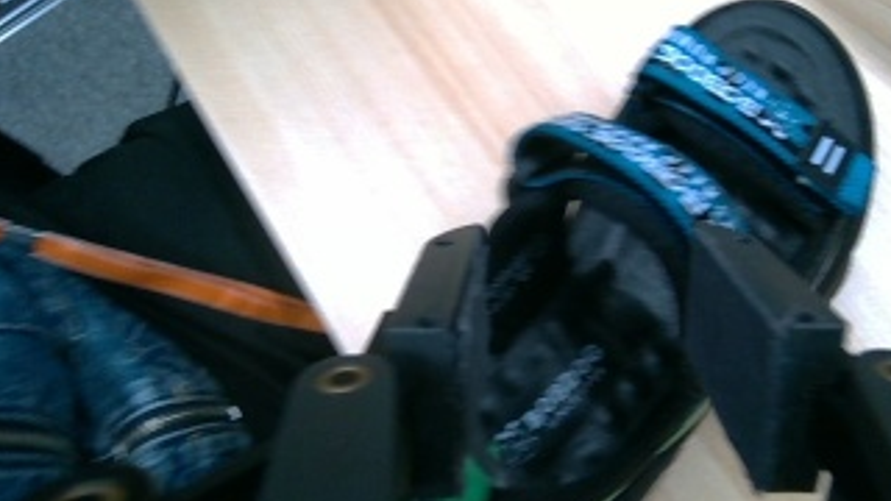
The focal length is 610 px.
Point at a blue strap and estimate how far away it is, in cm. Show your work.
Pixel: (691, 68)
Edges: (657, 47), (868, 189)
Size in the image = √((868 − 657)² + (189 − 47)²) = 254 px
Actual size ≈ 7.1 cm
Distance from the camera = focal length × actual size / size in the image = 610 × 7.1 / 254 = 17.1 cm
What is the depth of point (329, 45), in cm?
24.6
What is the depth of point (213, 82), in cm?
24.9
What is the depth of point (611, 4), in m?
0.23
